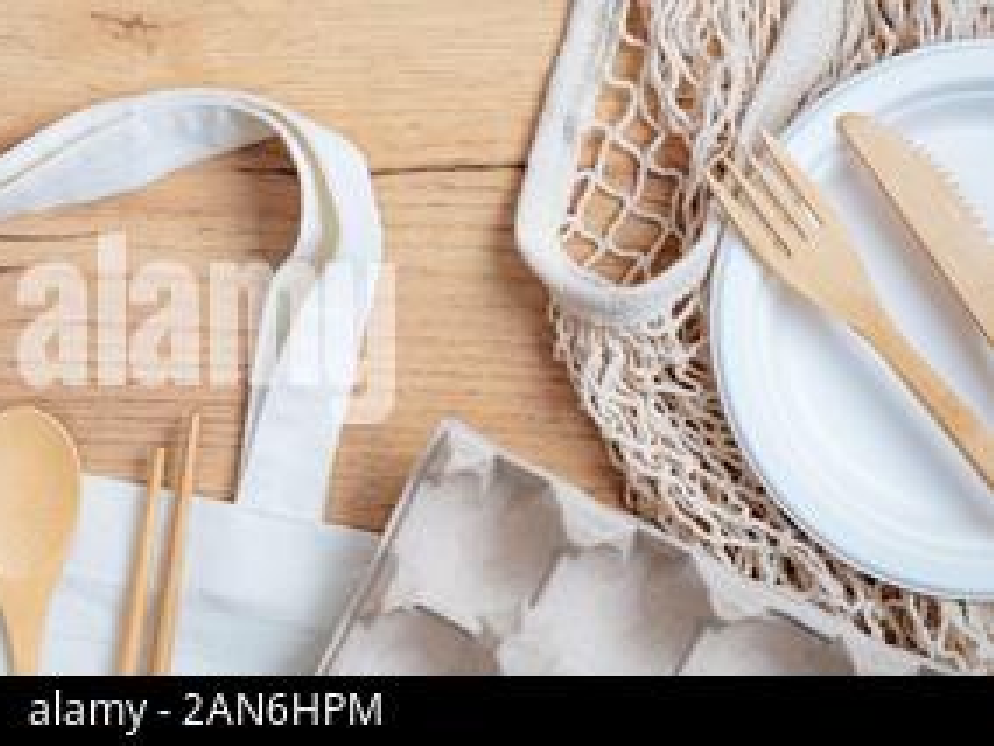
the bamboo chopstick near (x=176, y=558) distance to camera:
1142 mm
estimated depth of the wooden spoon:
1147 mm
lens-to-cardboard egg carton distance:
1114 mm
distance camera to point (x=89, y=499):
1153 mm
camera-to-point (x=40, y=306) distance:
1161 mm
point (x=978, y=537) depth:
1124 mm
